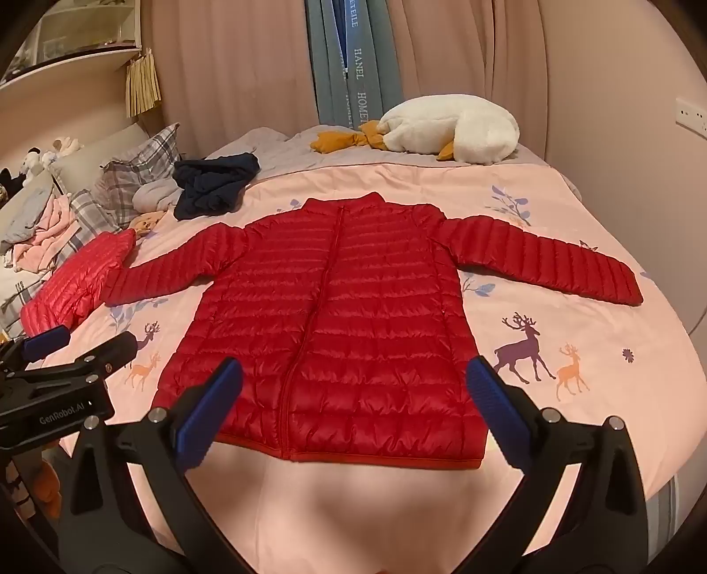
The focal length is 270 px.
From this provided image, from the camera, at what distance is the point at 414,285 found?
37.3 centimetres

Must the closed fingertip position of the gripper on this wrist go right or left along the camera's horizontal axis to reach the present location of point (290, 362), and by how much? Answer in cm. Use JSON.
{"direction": "left", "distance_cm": 6.9}

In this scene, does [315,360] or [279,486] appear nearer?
[279,486]

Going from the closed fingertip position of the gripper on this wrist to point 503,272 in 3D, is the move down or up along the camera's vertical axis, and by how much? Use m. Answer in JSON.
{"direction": "up", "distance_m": 0.050}

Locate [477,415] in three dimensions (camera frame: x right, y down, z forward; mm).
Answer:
(114, 124, 209)

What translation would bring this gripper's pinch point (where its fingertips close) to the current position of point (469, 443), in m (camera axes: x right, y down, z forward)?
(0.099, 0.105, 0.060)

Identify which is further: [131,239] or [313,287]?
[131,239]

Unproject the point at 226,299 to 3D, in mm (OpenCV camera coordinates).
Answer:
(-201, 30, 397)

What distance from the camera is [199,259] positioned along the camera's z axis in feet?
1.578

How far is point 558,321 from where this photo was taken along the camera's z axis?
12.07 inches

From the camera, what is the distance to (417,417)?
0.722ft

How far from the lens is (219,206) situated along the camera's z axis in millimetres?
732

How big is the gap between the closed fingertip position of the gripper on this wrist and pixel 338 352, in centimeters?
16.5

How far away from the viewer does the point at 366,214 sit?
559mm

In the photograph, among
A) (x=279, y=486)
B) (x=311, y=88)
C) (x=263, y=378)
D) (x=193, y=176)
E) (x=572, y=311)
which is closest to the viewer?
(x=279, y=486)

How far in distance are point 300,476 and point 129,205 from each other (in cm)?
119.9

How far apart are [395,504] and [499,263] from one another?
0.363 meters

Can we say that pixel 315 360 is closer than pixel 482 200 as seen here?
Yes

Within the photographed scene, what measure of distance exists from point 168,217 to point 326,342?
0.846m

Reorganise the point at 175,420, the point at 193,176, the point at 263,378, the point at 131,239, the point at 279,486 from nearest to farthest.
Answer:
the point at 175,420 → the point at 279,486 → the point at 263,378 → the point at 131,239 → the point at 193,176

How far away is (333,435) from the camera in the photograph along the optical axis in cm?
21.3

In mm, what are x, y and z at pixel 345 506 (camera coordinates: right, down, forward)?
(-7, 201, 181)

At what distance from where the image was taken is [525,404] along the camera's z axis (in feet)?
0.219

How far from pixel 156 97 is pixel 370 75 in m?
1.217

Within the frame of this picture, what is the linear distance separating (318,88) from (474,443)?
151.3 cm

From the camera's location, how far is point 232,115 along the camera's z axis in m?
1.242

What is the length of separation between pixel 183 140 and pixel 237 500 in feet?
6.041
